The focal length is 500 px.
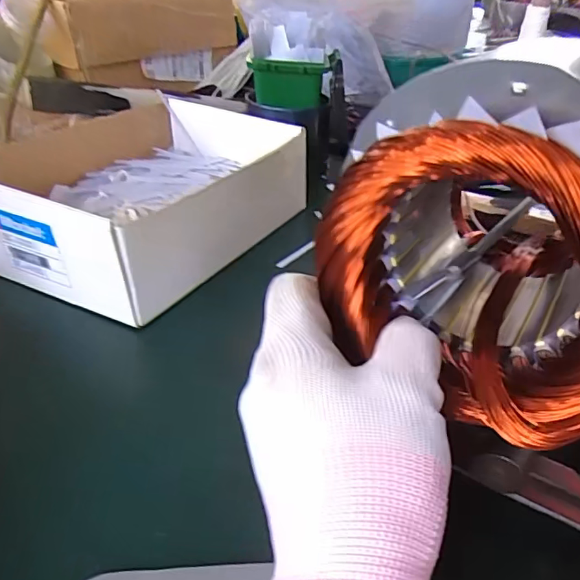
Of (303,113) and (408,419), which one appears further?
(303,113)

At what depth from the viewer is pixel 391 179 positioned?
170 mm

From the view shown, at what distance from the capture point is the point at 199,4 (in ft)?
2.644

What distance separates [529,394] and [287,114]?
470 millimetres

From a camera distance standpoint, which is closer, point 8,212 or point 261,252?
point 8,212

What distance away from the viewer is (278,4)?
2.369 ft

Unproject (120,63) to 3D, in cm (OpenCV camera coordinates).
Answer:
(-23.0, -31.5, 76.3)

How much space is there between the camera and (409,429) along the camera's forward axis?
15.9 cm

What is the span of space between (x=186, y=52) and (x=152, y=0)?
0.307ft

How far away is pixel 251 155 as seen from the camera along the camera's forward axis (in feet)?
1.759

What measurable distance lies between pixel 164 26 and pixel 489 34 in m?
1.474

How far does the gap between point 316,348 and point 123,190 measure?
1.086 ft

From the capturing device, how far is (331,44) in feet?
2.336

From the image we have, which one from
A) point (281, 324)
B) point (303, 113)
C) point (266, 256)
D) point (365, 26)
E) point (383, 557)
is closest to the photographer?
point (383, 557)

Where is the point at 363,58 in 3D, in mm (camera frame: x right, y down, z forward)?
(112, -331, 730)

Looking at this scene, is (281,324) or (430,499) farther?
(281,324)

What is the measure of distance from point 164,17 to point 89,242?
56.1cm

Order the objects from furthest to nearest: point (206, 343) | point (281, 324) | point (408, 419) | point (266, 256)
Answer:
point (266, 256), point (206, 343), point (281, 324), point (408, 419)

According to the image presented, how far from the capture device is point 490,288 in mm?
220

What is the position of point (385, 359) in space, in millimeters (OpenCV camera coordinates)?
(36, 26, 180)

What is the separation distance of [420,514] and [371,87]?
71.8 cm

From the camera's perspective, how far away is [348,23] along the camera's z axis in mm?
695

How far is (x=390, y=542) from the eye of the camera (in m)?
0.142
